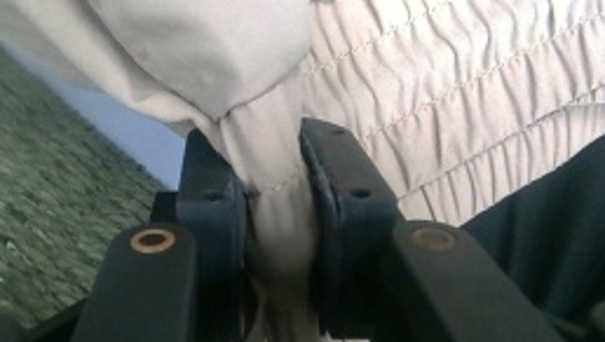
1. Is pixel (62,329) set back farther from the camera than pixel (212,125)?
no
2. depth of the tan cloth at pixel (275,214)
[meters] Just the number.
0.09
3. Compare the depth of pixel (214,167) and pixel (495,298). Which is farther?
pixel (214,167)
4. Depth estimate for pixel (449,298), please. [meters] Just the number.
0.07
